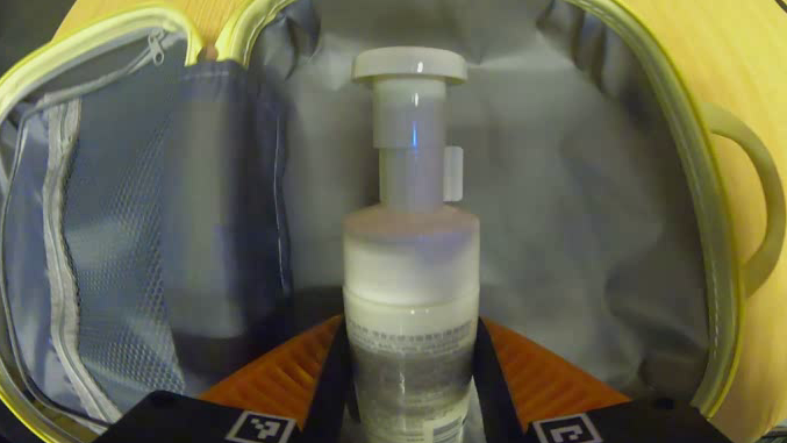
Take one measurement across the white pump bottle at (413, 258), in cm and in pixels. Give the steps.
Real span ≈ 4.0 cm
Edge pixels: (343, 258), (479, 258)
Apparent span = 479 − 343 = 136 px
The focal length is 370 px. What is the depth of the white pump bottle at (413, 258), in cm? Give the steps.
Distance from the camera = focal length × real span ÷ apparent span = 370 × 4.0 ÷ 136 = 10.9 cm
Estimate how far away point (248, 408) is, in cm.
7.2
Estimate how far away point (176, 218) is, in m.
0.113
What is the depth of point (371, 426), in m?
0.115
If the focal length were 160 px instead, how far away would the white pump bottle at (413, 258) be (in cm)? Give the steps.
Distance from the camera = focal length × real span ÷ apparent span = 160 × 4.0 ÷ 136 = 4.7 cm
